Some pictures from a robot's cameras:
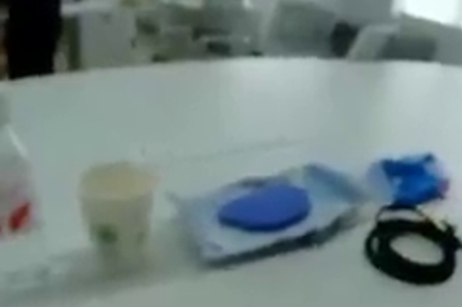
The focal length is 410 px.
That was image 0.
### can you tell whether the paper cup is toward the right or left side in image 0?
left

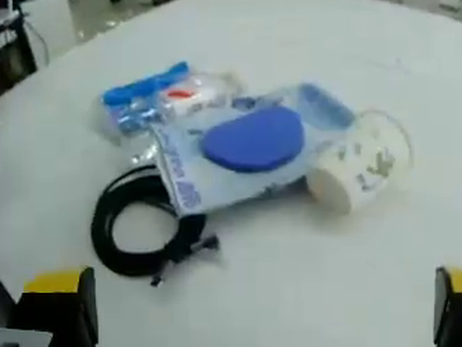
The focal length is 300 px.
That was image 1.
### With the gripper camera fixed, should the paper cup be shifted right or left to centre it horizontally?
left

